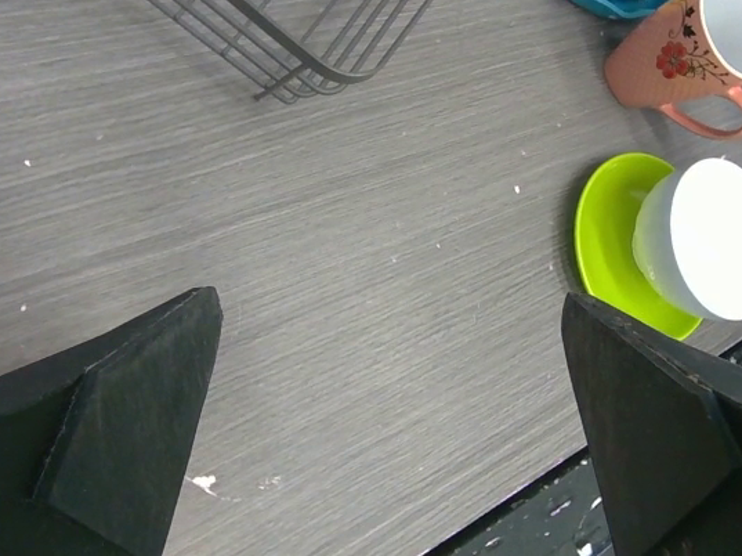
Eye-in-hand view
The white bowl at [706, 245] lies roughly 348 millimeters from the fingertips.
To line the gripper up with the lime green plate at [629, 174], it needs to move 187 millimeters right.
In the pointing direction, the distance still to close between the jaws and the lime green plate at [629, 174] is 253 millimeters.
